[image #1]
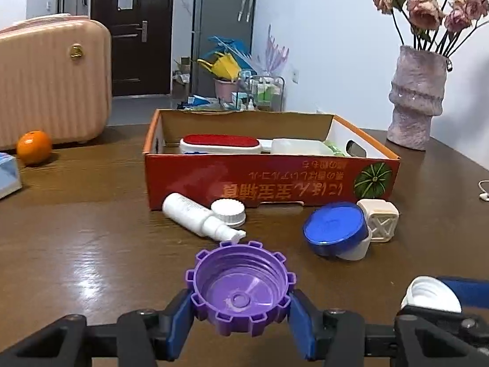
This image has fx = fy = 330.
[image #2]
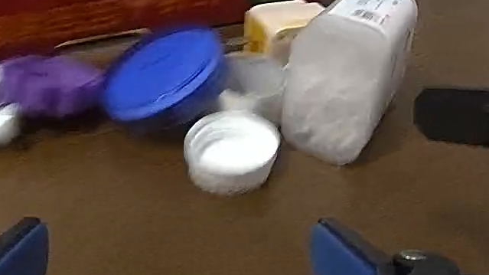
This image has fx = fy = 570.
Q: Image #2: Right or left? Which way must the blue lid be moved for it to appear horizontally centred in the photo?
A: Right.
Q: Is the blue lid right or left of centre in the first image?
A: Right.
